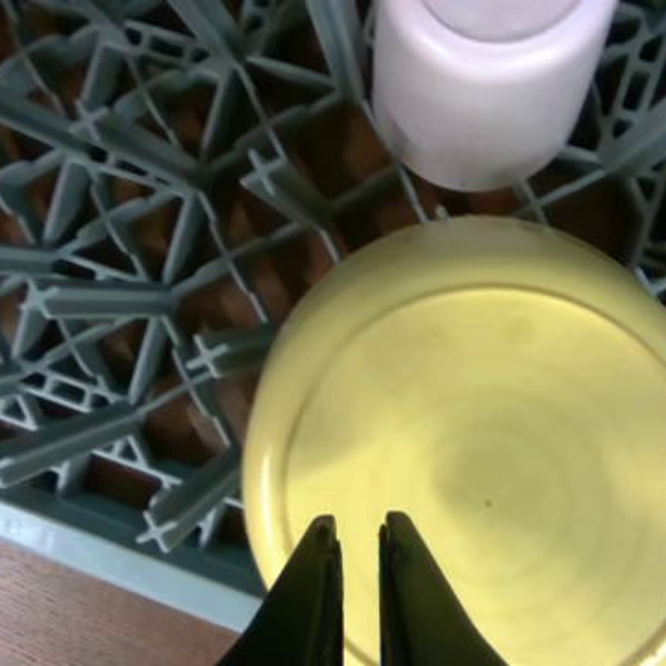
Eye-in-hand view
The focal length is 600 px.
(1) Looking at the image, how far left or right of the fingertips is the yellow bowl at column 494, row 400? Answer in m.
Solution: Roughly 0.028 m right.
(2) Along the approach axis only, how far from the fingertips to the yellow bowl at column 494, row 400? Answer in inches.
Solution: Approx. 1.5 in.
